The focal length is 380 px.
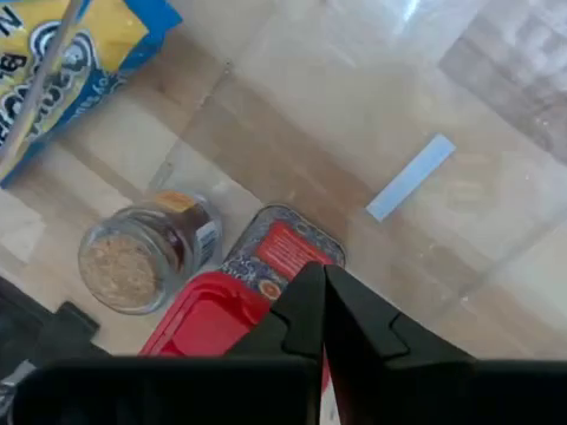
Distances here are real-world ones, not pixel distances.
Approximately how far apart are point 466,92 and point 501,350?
0.121m

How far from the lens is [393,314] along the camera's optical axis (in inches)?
2.88

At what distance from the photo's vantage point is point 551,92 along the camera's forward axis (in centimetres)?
14.4

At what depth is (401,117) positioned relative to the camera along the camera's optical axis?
158 millimetres

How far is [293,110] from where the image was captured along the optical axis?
0.547ft

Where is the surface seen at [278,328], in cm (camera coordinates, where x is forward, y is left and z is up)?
(6.7, 0.1, -2.0)

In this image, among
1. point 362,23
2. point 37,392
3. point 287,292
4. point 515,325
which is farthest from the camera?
point 515,325

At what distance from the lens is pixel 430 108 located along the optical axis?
15.5 centimetres

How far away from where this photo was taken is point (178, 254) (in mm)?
144

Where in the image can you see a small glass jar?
(148, 253)

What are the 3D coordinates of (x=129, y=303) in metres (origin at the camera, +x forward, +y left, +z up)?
(0.141, 0.056, -0.034)

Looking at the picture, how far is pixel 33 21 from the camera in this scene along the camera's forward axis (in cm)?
14.0

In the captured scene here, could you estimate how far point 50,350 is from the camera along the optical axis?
234mm

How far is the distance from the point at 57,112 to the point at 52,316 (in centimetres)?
12.9

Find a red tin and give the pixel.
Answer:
[286, 250]

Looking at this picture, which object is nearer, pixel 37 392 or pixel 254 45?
pixel 37 392

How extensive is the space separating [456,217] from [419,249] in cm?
2.1

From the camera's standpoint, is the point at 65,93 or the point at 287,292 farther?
the point at 65,93

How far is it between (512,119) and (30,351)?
292mm
